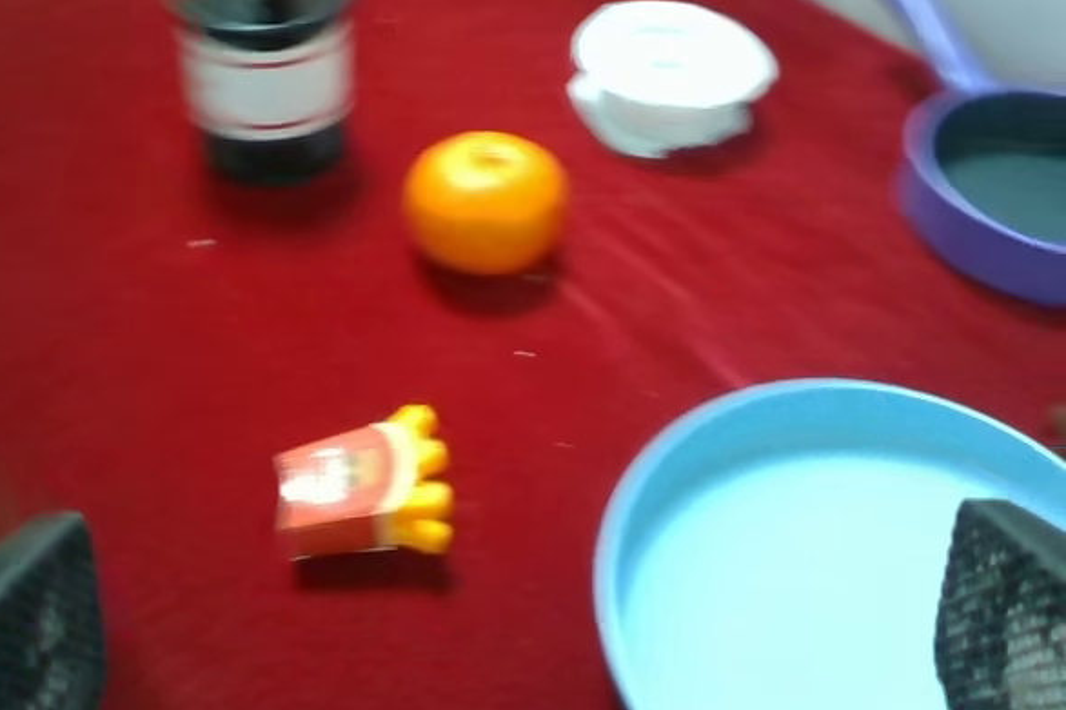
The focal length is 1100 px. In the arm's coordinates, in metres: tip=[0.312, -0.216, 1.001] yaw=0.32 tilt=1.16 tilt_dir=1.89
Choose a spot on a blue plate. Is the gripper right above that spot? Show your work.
Blue plate: pixel (772, 540)
Where the gripper would land: below the picture
Error right in the picture: about 0.124 m
Error up in the picture: about 0.175 m
Picture right, in the arm's axes = (cos(yaw), sin(yaw)) = (cos(0.32), sin(0.32)) = (0.949, 0.315)
Picture up, in the arm's axes = (-sin(yaw), cos(yaw)) = (-0.315, 0.949)
Move = error right * picture right + error up * picture up = 0.124 * (0.949, 0.315) + 0.175 * (-0.315, 0.949) = (0.063, 0.205) m
Goal = tip + move = (0.312, -0.216) + (0.063, 0.205) = (0.375, -0.011) m
Distance to move = sqrt(0.063^2 + 0.205^2) = 0.214 m
Lined up (within 0.02 m)? 0.214 >= 0.02, so no
